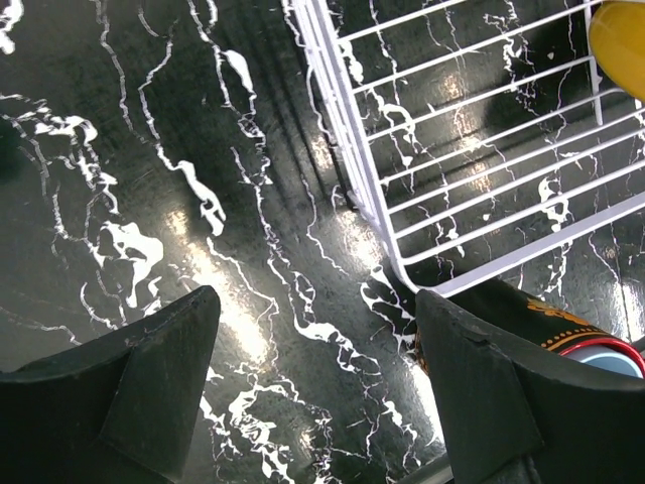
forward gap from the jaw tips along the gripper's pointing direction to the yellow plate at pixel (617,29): 17.3 centimeters
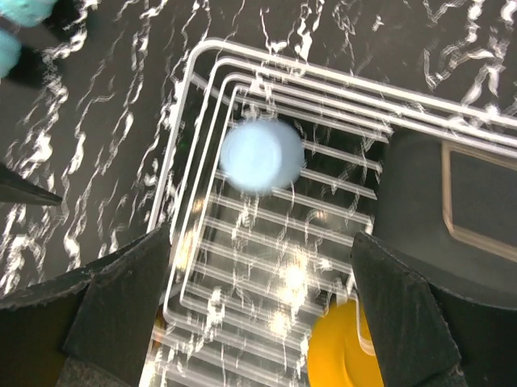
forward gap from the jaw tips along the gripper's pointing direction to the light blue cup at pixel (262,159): 10.6 centimeters
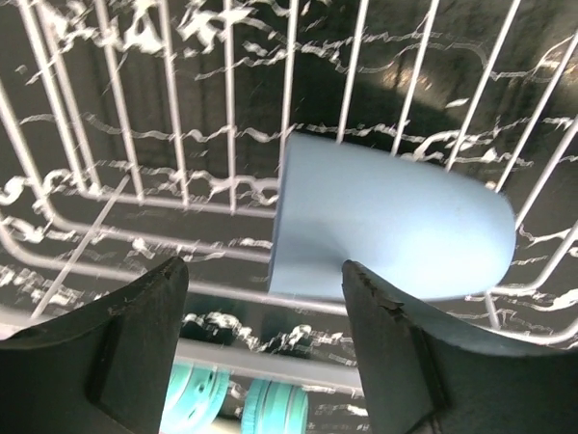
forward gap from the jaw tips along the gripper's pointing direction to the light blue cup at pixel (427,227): 1.7 centimeters
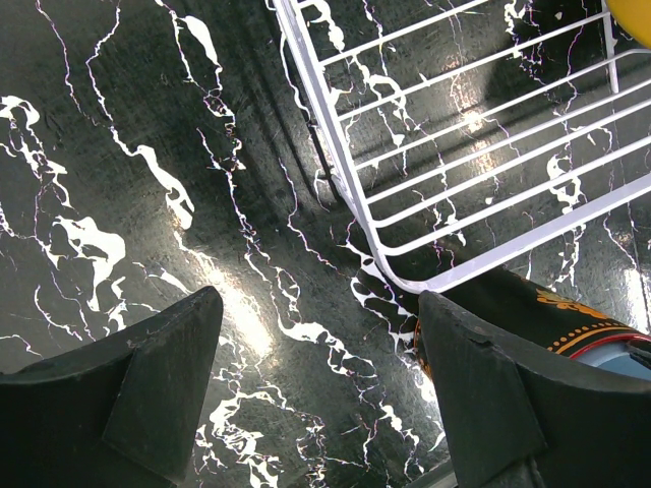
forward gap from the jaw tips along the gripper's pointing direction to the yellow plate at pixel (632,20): 14.4 centimeters
